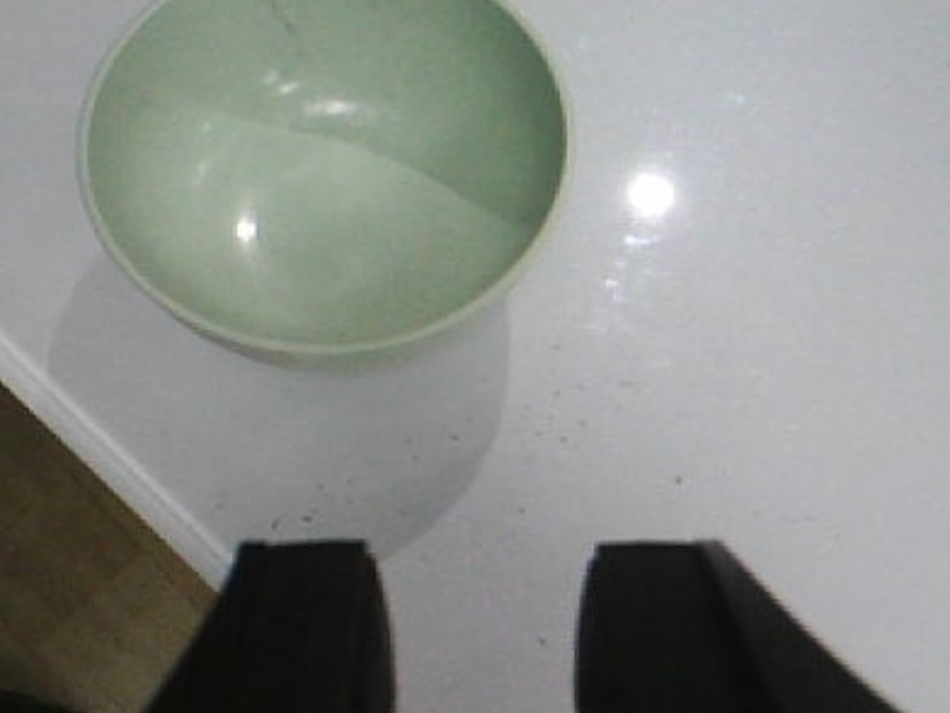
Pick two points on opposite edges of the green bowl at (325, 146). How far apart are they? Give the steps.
Real size ≈ 12.9 cm
Edge pixels: (83, 150), (565, 150)
Size in pixels = 565 - 83 = 482 px
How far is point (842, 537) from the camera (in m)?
0.343
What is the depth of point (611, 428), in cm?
35.5
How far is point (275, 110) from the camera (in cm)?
37.7
